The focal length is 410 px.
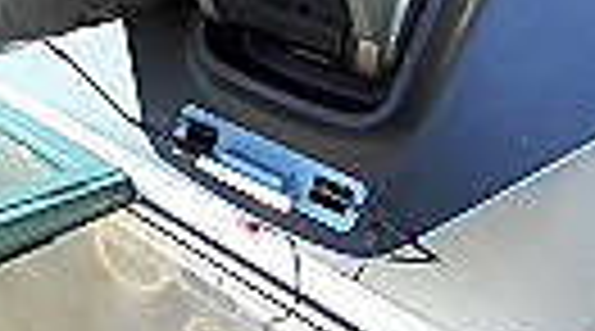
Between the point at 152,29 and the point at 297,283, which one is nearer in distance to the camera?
the point at 152,29

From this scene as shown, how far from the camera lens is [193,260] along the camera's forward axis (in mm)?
930

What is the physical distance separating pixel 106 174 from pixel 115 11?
2.206 ft

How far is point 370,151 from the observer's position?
0.37 metres

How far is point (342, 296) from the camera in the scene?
757mm

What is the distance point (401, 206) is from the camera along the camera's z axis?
14.46 inches

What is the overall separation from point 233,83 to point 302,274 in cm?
48.1

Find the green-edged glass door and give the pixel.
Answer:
(38, 206)

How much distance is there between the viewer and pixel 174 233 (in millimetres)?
931

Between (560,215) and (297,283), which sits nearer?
(560,215)

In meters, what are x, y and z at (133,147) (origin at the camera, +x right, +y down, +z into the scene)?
(-0.385, -0.043, 0.968)

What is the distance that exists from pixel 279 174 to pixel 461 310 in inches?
17.31

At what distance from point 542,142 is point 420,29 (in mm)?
132

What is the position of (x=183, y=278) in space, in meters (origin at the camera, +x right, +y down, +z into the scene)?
(-0.252, 0.253, 0.908)

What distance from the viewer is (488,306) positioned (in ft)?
2.08

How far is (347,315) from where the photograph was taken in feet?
2.49

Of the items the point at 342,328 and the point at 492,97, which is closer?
the point at 492,97

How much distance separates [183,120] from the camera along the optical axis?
1.446 ft
